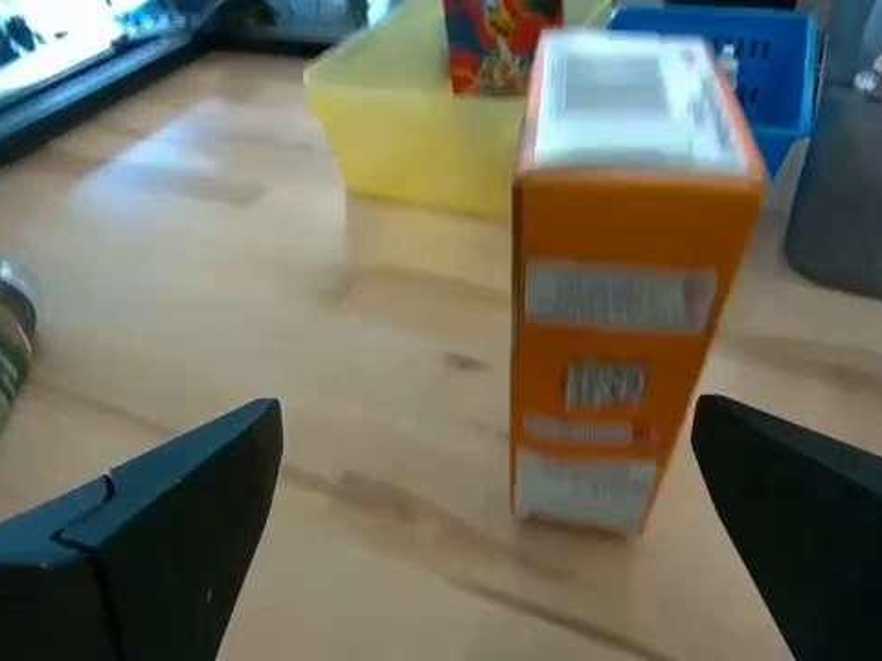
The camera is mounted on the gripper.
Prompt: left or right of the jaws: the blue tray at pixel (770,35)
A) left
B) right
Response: B) right

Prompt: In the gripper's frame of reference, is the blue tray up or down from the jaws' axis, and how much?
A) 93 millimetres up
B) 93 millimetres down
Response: A) 93 millimetres up

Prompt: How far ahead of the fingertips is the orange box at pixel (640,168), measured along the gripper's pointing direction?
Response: 6 millimetres

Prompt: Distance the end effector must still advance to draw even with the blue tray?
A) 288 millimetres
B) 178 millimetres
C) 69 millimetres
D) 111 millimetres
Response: A) 288 millimetres

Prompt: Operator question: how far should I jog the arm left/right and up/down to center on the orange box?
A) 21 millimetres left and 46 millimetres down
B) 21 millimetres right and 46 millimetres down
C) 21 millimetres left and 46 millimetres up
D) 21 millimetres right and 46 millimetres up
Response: D) 21 millimetres right and 46 millimetres up

